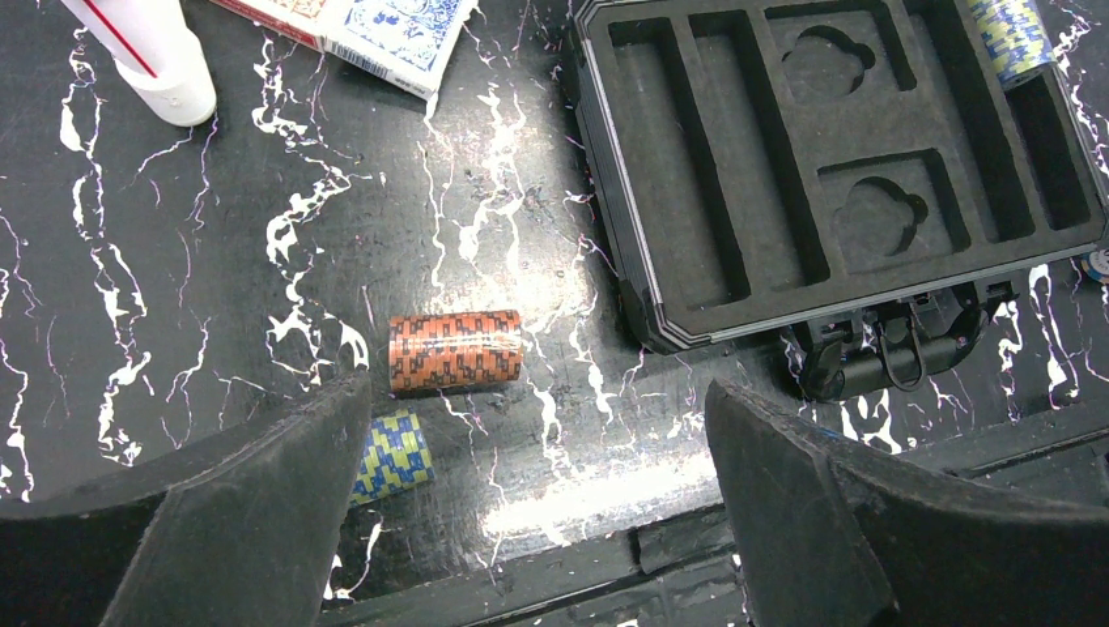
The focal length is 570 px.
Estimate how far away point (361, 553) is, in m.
0.301
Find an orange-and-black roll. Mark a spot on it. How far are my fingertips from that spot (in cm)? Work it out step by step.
Where the fingertips would meet: at (535, 386), depth ~ 14.9 cm
Orange-and-black roll: at (455, 350), depth ~ 28.9 cm
Ahead = object depth - fingertip depth = 28.9 - 14.9 = 14.0 cm
Right of the fingertips ~ -4.3 cm
Down from the fingertips ~ -0.1 cm
Total distance = sqrt(ahead**2 + right**2 + down**2) = sqrt(14.0**2 + (-4.3)**2 + (-0.1)**2) = 14.6 cm
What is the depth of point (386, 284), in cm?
32.5
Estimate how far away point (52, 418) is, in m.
0.284
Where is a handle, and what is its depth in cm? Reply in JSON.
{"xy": [889, 354], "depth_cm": 35.1}
